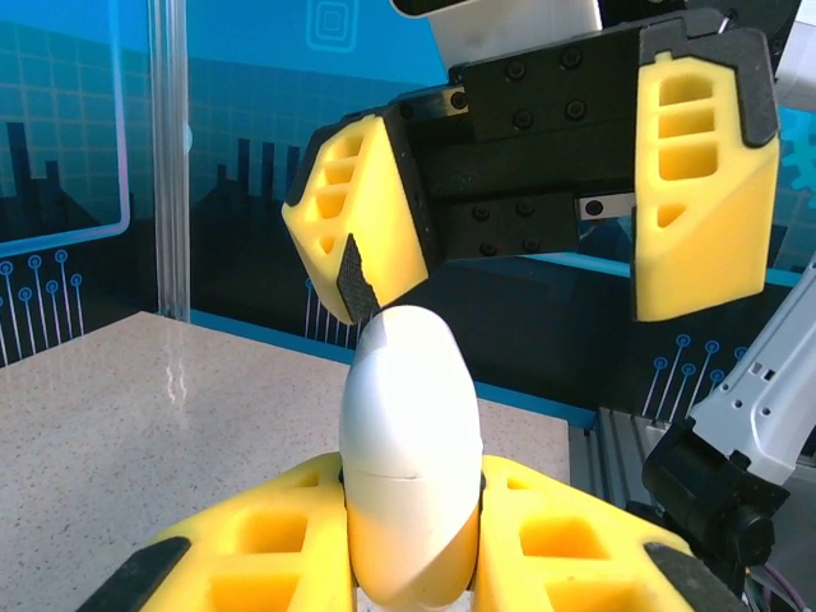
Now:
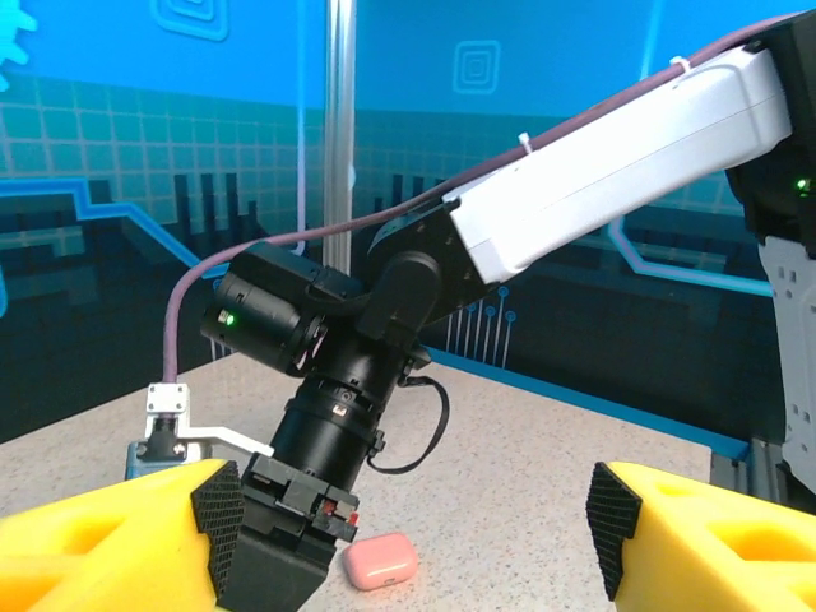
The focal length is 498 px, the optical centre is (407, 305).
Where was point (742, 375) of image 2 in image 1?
[592, 349]
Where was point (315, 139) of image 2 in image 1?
[138, 89]
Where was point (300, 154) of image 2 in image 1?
[117, 106]
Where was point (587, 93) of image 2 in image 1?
hidden
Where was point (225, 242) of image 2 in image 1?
[13, 212]
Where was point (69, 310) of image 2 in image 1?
out of view
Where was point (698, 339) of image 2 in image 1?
[554, 317]
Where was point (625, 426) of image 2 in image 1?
[490, 406]
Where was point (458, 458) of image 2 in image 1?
hidden
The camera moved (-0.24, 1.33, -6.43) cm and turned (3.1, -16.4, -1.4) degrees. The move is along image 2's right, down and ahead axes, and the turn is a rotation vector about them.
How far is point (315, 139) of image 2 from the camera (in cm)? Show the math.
Match in image 1: (138, 89)
Lens distortion: small
With the camera's turn undone = (138, 89) rotated by (-3.1, 16.4, 1.4) degrees = (309, 136)
Shift in x = 309 - 315 = -6 px, too small to triangulate
Estimated depth ≈ 89.5 cm
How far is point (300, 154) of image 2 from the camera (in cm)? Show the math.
Match in image 1: (117, 106)
Lens distortion: small
With the camera's turn undone = (117, 106) rotated by (-3.1, 16.4, 1.4) degrees = (292, 152)
Shift in x = 292 - 300 = -8 px, too small to triangulate
Estimated depth ≈ 87.1 cm
